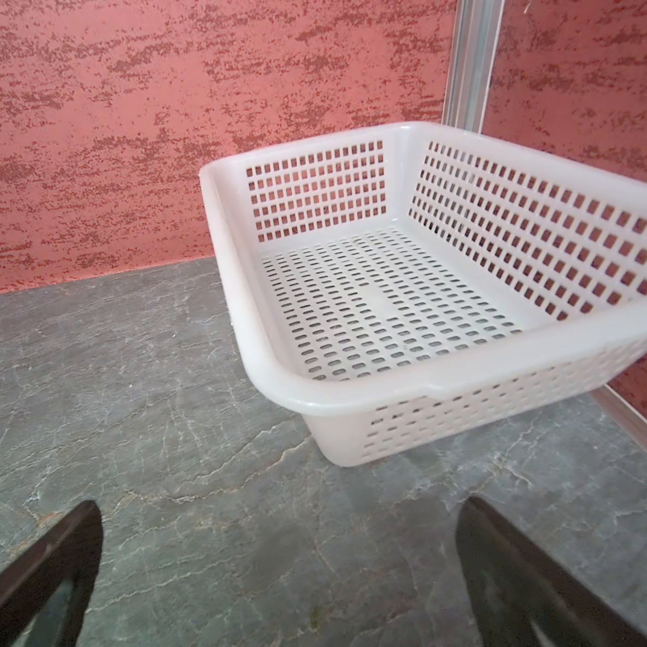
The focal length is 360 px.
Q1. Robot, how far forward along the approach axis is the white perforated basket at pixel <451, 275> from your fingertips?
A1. In the gripper's forward direction, the gap from the tips to the white perforated basket at pixel <451, 275> measures 26.8cm.

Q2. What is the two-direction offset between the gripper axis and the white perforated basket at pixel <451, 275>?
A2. The alignment correction needed for the white perforated basket at pixel <451, 275> in gripper coordinates is 17.5cm right and 3.9cm down.

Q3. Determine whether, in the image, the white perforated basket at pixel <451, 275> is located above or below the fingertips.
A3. In the image, the white perforated basket at pixel <451, 275> is above the fingertips.

